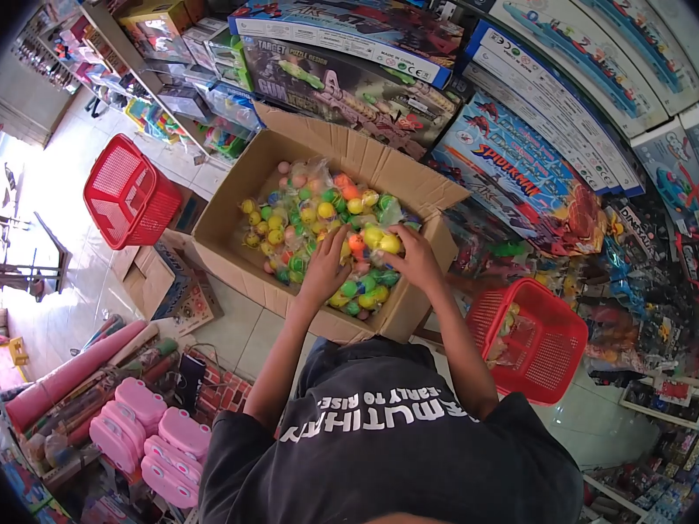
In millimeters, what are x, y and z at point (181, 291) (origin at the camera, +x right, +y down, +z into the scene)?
(-818, 141, 1119)

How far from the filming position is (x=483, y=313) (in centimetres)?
71.0

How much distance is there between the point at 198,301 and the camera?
1234 millimetres

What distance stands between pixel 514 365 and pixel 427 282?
62.8 centimetres

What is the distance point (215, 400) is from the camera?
1256 millimetres

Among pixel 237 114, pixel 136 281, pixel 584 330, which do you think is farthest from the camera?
pixel 136 281

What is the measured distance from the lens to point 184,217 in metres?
0.85

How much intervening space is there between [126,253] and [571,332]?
1.87m

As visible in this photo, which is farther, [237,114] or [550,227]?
[237,114]

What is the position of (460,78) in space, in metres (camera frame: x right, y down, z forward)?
(0.201, -0.342, 0.383)

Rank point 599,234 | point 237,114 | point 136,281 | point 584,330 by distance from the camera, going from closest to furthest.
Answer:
point 599,234 → point 584,330 → point 237,114 → point 136,281

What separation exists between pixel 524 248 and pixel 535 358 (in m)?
0.39

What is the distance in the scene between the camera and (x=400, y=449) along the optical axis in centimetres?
19.3

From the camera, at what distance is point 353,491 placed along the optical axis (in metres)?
0.16

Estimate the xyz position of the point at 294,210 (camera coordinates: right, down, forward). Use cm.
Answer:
(-14.5, -13.3, 68.7)

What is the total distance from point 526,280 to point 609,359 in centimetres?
117.2

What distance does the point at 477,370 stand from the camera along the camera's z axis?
37.9 cm

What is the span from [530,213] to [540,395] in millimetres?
583

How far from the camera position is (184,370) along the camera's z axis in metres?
1.24

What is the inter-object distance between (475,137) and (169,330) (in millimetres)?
1736

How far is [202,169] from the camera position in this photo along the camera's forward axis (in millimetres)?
1375

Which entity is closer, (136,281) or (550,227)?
(550,227)
